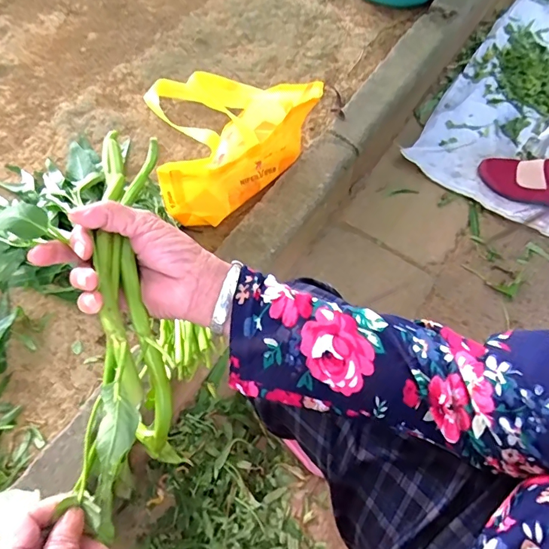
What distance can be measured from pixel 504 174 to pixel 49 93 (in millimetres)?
1036

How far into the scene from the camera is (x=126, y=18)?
110.4 centimetres

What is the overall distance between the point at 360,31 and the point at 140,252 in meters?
1.092

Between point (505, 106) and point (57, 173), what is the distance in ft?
3.669

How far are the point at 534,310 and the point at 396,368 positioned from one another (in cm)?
73.8

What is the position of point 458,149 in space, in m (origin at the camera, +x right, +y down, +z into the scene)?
(0.460, -0.312, 1.125)

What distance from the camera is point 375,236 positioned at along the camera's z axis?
96.3 centimetres

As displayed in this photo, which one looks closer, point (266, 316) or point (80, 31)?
point (266, 316)

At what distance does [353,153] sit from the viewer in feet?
2.941

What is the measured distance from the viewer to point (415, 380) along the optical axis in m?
0.310

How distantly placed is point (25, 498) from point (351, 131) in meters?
0.814

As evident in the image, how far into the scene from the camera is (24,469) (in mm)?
610

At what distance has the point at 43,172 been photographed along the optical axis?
84.5 cm

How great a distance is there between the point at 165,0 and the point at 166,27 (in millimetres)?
113

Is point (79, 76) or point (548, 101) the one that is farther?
point (548, 101)

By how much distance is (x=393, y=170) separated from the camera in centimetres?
105.5

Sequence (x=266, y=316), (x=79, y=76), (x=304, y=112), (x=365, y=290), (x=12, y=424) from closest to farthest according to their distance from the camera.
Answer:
(x=266, y=316) → (x=12, y=424) → (x=304, y=112) → (x=365, y=290) → (x=79, y=76)

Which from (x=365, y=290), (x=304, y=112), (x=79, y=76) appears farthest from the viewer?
(x=79, y=76)

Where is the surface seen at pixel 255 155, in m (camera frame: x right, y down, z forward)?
(-0.029, -0.183, 0.691)

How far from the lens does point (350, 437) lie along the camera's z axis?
34.5 cm

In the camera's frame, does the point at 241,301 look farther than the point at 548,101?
No

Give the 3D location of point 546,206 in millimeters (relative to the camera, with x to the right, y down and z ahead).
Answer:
(622, -157, 1030)

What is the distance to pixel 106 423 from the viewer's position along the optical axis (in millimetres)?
318
